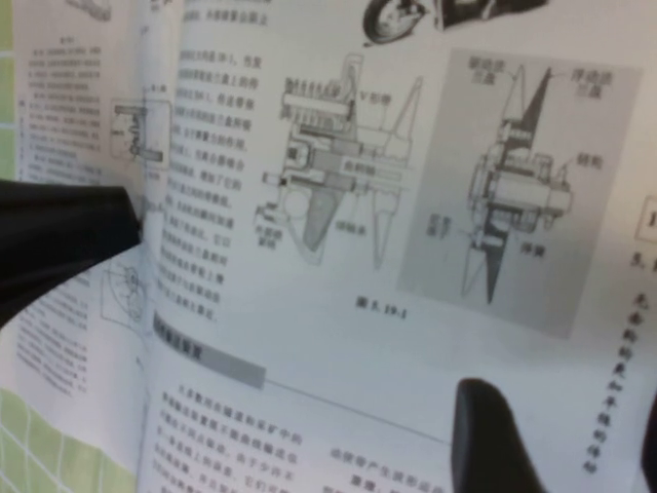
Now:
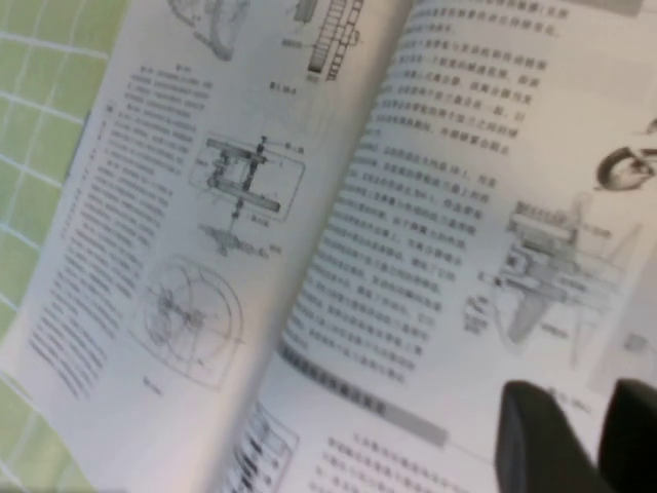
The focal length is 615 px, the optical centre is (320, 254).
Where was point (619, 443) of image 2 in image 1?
on the gripper
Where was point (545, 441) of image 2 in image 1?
on the gripper
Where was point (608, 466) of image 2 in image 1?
on the gripper
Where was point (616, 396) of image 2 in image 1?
on the gripper
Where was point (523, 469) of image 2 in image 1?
on the gripper
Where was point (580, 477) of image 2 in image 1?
on the gripper
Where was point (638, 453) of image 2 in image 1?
on the gripper
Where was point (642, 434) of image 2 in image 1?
on the gripper
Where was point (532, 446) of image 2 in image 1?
on the gripper
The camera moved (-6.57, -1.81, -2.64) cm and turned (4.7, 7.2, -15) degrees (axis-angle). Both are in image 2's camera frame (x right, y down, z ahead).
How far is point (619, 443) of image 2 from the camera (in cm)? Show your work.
In image 1: it moves with the camera, so can't triangulate
Depth ≈ 10.8 cm
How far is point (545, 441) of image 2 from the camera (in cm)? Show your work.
In image 1: it moves with the camera, so can't triangulate
Depth ≈ 9.2 cm
